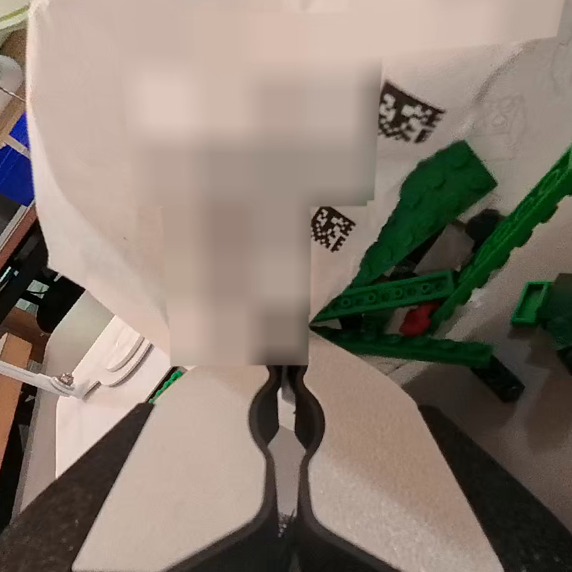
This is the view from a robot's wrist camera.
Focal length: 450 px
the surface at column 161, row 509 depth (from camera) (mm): 67
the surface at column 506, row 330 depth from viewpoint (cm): 14.8
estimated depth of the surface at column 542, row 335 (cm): 13.9
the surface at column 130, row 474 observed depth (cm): 7.4
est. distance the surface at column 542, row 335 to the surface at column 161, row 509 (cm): 12.4
